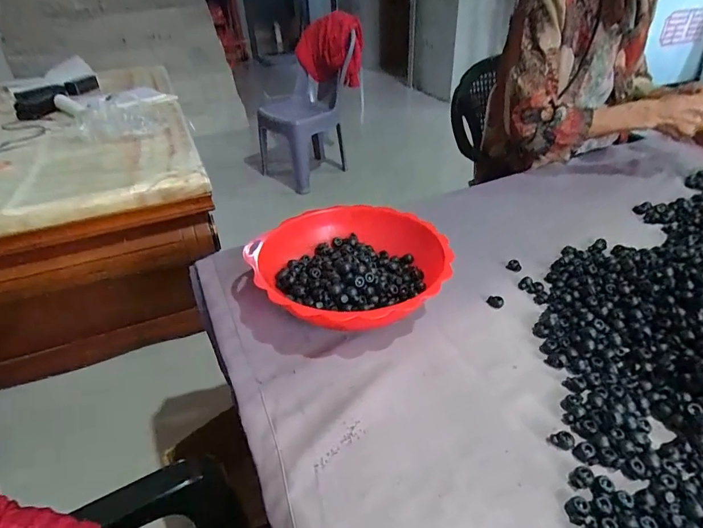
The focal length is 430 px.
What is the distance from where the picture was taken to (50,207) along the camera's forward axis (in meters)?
0.982

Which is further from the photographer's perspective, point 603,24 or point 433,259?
point 603,24

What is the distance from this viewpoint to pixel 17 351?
1.134 metres

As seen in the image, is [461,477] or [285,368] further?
[285,368]

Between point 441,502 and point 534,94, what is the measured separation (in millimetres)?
766

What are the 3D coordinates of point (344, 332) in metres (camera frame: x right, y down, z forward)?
(-0.008, 0.081, 0.519)

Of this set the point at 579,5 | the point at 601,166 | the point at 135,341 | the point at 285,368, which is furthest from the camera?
the point at 135,341

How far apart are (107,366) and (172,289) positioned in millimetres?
317

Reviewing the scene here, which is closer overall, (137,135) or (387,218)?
(387,218)

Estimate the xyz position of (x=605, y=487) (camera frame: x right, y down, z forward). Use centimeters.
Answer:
(21.0, 18.5, 35.9)

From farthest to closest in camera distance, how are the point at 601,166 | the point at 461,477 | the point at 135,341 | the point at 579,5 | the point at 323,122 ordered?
the point at 323,122 → the point at 135,341 → the point at 601,166 → the point at 579,5 → the point at 461,477

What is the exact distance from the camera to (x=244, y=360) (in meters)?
0.493

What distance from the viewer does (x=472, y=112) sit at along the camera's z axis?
3.841ft

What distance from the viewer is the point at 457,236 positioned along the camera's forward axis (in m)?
0.891

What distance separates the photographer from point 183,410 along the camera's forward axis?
3.540ft

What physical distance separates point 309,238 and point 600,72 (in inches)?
31.76

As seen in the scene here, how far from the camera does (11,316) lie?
3.575 feet

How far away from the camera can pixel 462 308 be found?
56.6 centimetres

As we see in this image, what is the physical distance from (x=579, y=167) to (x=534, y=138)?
15.7 centimetres

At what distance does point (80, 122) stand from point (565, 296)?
1428 mm

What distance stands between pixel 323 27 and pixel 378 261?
5.666 feet

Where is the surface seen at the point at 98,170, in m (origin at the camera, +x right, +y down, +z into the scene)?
(-0.677, -0.249, 1.163)

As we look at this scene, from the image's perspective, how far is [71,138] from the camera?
1.277 metres
